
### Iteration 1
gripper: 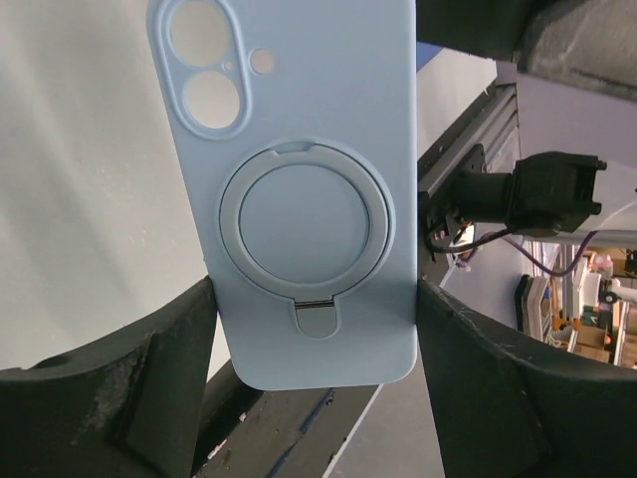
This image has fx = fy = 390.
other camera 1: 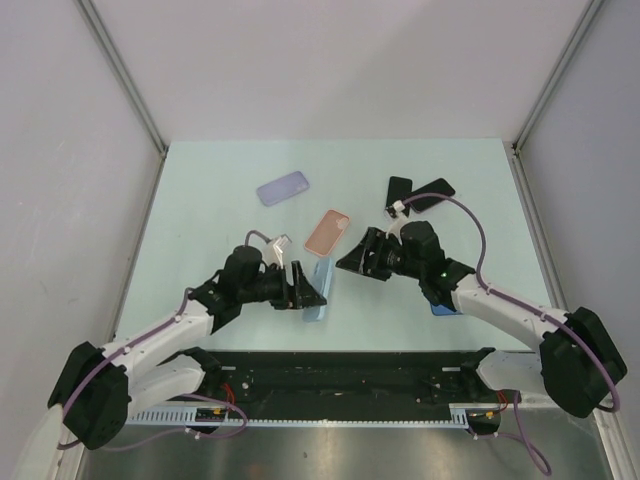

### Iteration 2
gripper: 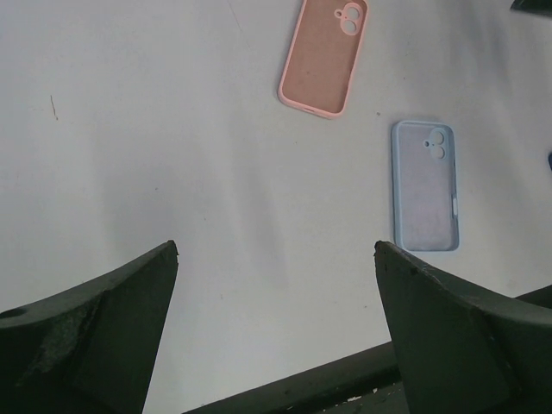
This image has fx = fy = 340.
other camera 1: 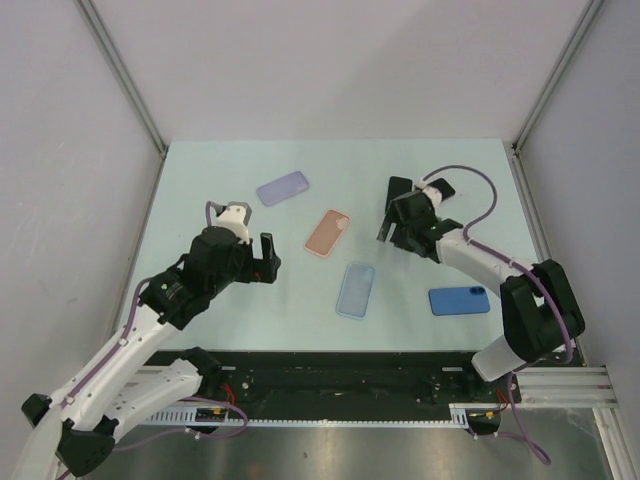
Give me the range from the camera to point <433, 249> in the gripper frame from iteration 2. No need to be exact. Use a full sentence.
The estimated depth of point <433, 249> in the gripper frame from iteration 2 from the camera is 38 cm.
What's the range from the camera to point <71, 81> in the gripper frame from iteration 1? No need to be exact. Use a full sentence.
The range from the camera to point <71, 81> in the gripper frame from iteration 1 is 17 cm.
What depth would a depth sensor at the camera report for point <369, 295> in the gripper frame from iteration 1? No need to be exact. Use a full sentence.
The z-distance from the camera to point <369, 295> in the gripper frame from iteration 1 is 14 cm.
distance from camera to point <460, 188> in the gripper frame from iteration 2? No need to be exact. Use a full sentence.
Point <460, 188> in the gripper frame from iteration 2 has a depth from the camera of 40 cm.
